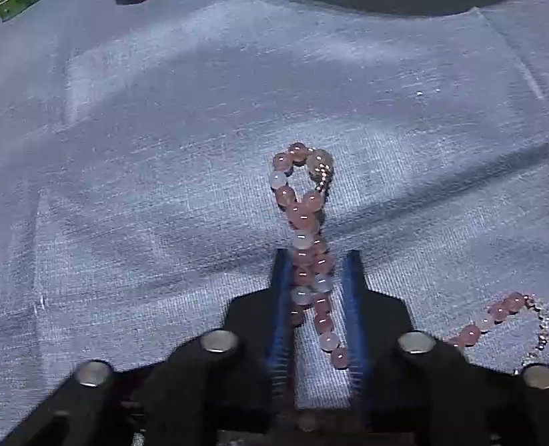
Query: Locate the blue cloth and estimate the distance from the camera (inches).
Result: [195, 101], 6.3 inches
Query: How far into the scene is point [378, 189], counting from the camera?
Result: It's 5.2 inches away.
